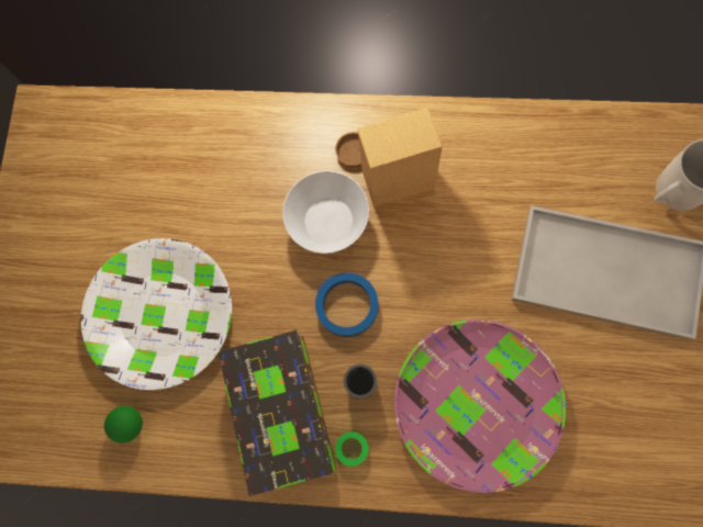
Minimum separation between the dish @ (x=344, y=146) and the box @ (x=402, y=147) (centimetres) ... 0.9 cm
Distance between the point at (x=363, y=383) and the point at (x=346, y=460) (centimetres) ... 11.9 cm
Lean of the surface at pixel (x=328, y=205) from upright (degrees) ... 90°
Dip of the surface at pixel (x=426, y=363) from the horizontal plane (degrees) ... 24°
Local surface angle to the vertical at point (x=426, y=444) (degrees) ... 65°
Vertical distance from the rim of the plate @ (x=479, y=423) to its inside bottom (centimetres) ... 2.3 cm
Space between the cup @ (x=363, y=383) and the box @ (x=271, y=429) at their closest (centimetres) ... 4.6 cm
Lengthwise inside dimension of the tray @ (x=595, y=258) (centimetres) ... 26.9 cm
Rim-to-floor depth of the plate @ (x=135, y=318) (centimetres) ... 2.5 cm
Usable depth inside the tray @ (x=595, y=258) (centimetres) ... 1.6 cm
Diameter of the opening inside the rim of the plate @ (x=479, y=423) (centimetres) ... 24.9 cm
